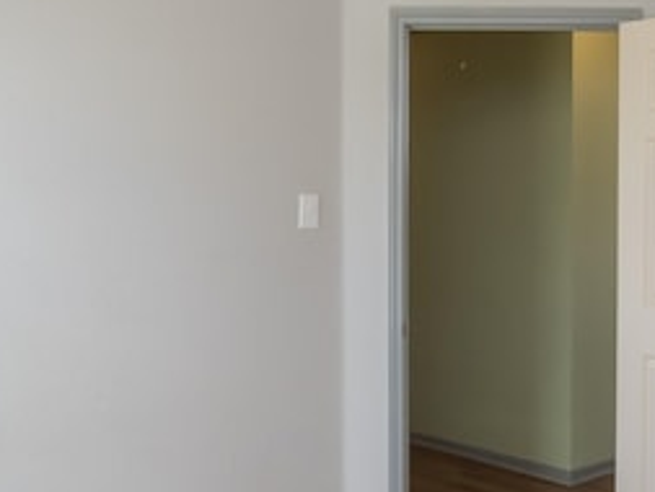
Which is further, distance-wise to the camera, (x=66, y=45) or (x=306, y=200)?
(x=306, y=200)

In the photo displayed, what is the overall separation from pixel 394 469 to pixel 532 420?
1411 mm

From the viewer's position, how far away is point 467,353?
488 cm

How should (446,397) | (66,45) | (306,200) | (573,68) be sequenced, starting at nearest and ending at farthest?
(66,45) → (306,200) → (573,68) → (446,397)

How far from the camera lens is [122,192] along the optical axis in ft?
9.56

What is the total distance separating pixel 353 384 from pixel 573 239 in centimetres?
151

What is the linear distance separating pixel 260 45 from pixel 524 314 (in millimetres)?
2161

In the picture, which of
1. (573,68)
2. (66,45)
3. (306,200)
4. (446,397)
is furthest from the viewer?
(446,397)

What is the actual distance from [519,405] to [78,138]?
2754mm

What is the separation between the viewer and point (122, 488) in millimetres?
2966

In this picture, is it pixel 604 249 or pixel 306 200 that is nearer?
pixel 306 200

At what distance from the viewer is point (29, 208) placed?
2.76 metres

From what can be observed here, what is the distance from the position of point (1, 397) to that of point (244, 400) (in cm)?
78

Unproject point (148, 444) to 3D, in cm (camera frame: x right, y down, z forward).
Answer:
(-54, 62, 301)

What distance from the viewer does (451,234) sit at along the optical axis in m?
4.97

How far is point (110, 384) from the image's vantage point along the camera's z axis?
2929 mm

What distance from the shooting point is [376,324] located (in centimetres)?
340

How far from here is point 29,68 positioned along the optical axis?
9.00 ft

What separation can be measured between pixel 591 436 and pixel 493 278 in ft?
3.15

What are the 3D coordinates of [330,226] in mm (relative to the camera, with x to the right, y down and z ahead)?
(21, -75, 3378)

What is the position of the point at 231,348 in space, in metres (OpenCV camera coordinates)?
(-0.31, 0.34, 3.16)

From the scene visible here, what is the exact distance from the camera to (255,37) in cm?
316

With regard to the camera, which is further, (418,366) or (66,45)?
(418,366)
